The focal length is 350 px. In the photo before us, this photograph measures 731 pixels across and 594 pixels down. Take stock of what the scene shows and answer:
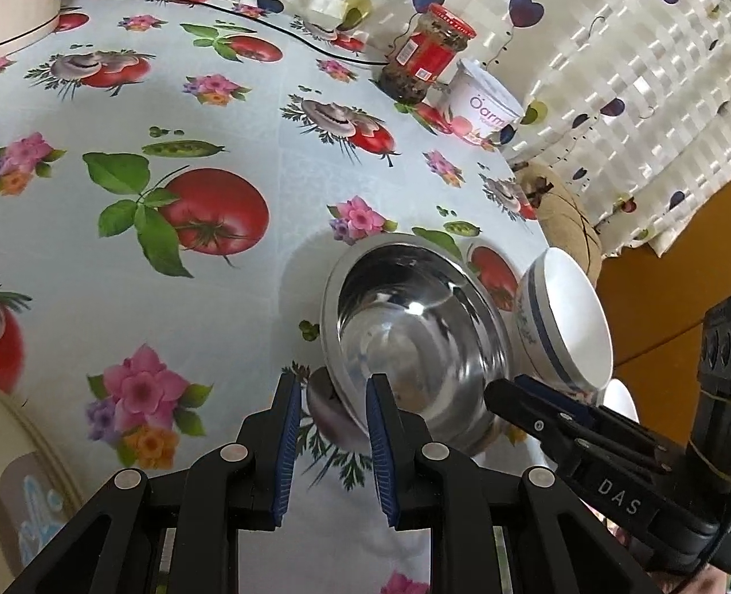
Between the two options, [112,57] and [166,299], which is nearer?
[166,299]

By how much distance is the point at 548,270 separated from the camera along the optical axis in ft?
0.795

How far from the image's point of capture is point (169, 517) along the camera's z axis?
0.198 feet

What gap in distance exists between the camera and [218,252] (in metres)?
0.181

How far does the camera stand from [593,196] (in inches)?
30.67

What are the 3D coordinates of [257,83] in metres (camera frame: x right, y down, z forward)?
(-0.095, -0.198, 0.272)

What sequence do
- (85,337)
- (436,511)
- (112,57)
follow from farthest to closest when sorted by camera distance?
(112,57) > (85,337) > (436,511)

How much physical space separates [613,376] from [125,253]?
110.2 cm

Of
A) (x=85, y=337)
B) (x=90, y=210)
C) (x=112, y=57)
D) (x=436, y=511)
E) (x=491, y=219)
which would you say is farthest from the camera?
(x=491, y=219)

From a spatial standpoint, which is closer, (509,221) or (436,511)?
(436,511)

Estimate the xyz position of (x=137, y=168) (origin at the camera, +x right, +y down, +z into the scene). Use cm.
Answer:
(-13.8, -8.0, 17.3)

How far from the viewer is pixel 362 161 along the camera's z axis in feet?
0.940

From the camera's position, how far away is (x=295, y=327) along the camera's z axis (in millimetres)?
186

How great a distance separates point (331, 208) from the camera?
0.240 metres

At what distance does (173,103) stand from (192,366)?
0.202m

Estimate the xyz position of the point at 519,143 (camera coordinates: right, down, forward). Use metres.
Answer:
(0.314, -0.303, 0.611)

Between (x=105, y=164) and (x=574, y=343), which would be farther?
(x=574, y=343)

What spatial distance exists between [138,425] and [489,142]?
21.84 inches

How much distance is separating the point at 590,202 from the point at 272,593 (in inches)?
40.03

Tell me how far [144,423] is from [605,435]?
0.244 m

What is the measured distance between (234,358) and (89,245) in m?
0.099

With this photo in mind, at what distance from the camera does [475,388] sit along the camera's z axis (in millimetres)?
195

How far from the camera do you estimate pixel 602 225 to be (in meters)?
0.786
